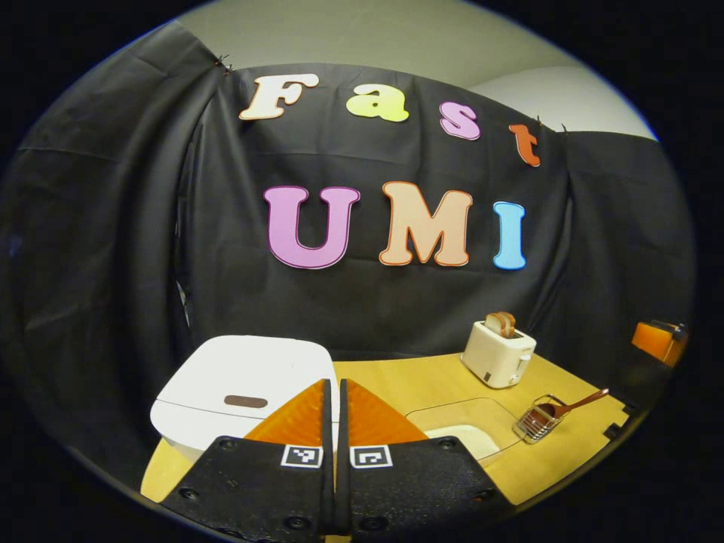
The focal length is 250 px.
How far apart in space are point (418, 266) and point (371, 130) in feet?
1.756

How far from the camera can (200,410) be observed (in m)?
0.170

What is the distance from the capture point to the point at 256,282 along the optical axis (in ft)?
2.289

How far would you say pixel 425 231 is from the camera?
0.743m

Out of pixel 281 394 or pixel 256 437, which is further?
pixel 281 394

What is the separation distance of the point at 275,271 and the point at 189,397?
22.34 inches

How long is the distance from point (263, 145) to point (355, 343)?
82.8 cm

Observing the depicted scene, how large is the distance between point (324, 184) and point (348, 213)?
13.0 centimetres

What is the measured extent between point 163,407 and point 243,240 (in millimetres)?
609

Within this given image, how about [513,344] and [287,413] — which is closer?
[287,413]

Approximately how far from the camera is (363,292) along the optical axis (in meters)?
0.766

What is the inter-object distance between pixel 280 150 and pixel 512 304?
40.09 inches

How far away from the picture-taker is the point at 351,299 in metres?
0.766

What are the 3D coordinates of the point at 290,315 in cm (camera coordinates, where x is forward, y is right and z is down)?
(74.1, -22.8, 16.2)

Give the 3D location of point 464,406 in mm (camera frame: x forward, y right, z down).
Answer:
(461, 261, 367)

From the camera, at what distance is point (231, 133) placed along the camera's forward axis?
2.015 ft

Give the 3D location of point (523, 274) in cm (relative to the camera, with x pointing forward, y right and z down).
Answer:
(76.6, 61.6, 0.8)

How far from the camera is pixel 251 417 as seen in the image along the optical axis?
18.5 cm

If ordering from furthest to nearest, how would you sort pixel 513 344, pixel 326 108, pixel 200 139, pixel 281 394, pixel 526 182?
1. pixel 526 182
2. pixel 326 108
3. pixel 200 139
4. pixel 513 344
5. pixel 281 394

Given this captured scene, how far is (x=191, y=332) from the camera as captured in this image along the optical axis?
62.3 centimetres

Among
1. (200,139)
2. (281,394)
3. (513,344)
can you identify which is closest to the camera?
(281,394)

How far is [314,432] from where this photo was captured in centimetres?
7.9

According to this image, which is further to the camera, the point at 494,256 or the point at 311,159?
the point at 494,256
